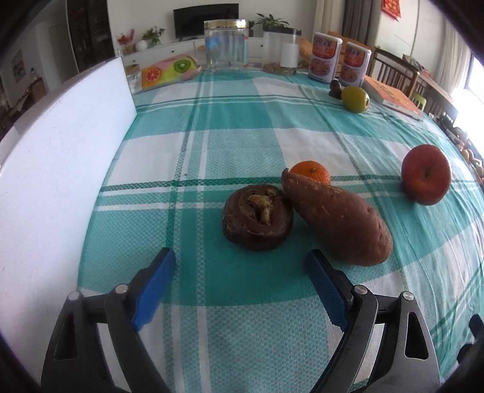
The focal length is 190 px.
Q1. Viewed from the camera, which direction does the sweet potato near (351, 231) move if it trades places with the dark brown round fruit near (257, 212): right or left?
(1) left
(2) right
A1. (1) left

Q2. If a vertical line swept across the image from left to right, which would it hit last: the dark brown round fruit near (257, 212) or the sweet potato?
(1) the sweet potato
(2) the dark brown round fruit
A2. (1) the sweet potato

